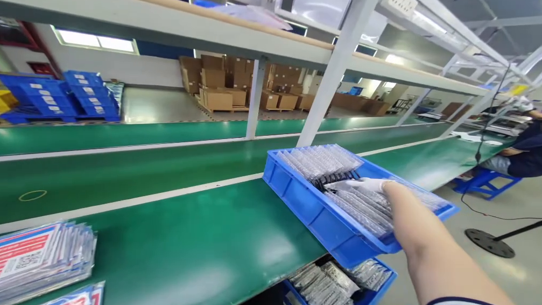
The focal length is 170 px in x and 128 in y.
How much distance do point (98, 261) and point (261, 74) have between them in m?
1.048

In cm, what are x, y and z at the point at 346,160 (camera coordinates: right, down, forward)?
(28.0, 4.4, 65.2)

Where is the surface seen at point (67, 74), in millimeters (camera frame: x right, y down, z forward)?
(-2517, -1260, 2180)

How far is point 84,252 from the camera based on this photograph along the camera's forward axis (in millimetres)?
294

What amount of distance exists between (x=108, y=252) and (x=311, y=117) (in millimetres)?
814

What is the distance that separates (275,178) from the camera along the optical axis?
609mm

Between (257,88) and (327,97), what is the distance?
438 millimetres

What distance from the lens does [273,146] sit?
4.011 feet

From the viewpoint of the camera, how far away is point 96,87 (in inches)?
90.27

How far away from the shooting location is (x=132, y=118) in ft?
9.723

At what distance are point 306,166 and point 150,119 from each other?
305.6cm

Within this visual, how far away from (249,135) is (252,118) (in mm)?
142

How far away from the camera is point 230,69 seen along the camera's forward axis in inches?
190.47

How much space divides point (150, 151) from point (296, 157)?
0.714 meters

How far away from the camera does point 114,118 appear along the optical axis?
268.8 cm

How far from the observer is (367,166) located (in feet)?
2.130

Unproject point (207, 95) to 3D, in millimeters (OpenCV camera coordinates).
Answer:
(-1257, -1481, 3572)

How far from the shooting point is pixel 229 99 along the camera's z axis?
3.629m
